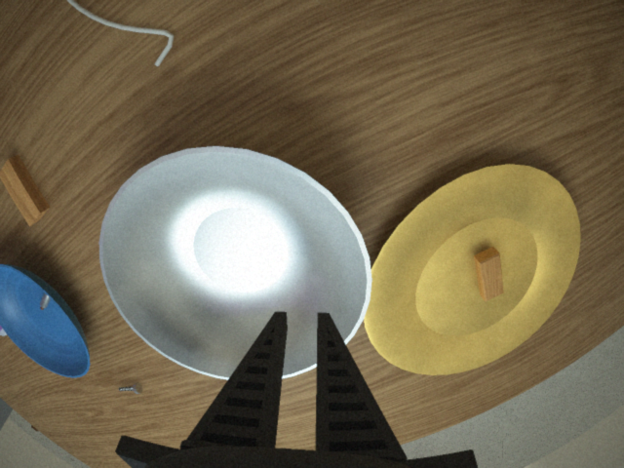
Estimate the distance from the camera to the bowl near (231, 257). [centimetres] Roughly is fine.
About 24 cm
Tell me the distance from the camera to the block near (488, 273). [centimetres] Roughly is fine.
About 24 cm
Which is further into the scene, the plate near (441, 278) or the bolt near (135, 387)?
The bolt
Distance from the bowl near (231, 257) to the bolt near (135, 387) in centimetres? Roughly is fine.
About 25 cm
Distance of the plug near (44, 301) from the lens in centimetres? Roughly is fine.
About 25 cm
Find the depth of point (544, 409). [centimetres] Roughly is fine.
About 176 cm
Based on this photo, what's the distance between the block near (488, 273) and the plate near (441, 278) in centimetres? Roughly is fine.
About 4 cm
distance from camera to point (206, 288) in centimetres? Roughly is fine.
About 25 cm
